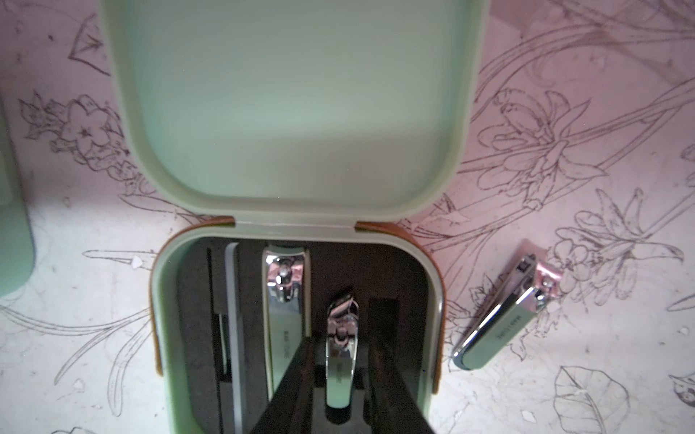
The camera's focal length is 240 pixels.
| fingertip offset to the small clipper at (x=529, y=288) | right by 72 millimeters, up by 21 millimeters and forward by 10 millimeters |
| fingertip offset to the lid at (x=295, y=109) | left by 19 millimeters, up by 79 millimeters and forward by 37 millimeters |
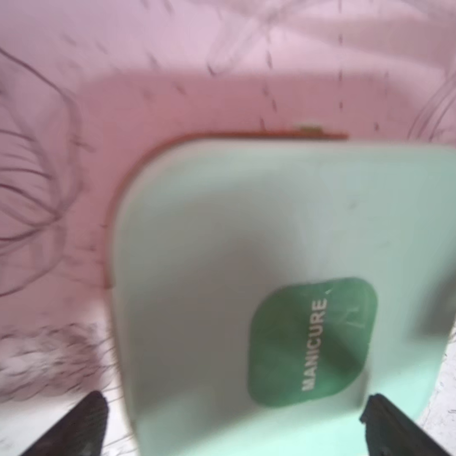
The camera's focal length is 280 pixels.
| fingertip offset to the mint-green rounded-square hinged plastic case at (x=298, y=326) | right by 17 millimeters, up by 33 millimeters and forward by 1 millimeter |
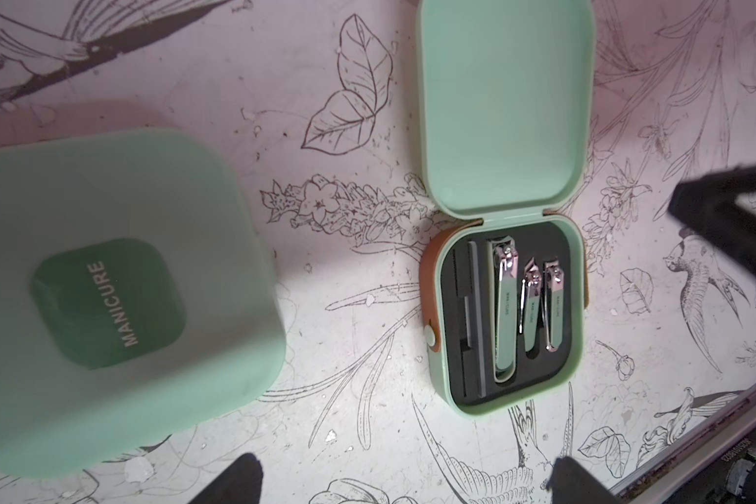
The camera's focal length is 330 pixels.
| fingertip offset to the lid at (x=504, y=54) | right by 56 millimeters, up by 116 millimeters and forward by 168 millimeters |
